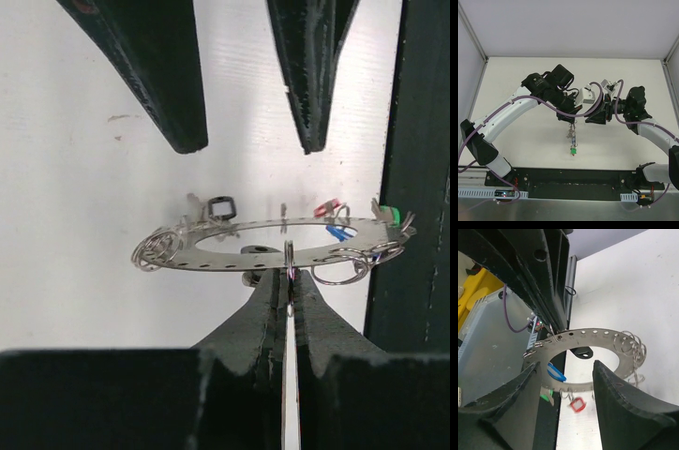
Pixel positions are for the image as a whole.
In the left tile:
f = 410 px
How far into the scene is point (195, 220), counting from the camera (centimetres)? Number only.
36.7
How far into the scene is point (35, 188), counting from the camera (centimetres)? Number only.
35.9
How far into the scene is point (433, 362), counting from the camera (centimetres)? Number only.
3.1
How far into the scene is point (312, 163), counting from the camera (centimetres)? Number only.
35.8
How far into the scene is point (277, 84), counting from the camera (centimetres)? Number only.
34.4
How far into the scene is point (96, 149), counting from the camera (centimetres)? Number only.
35.3
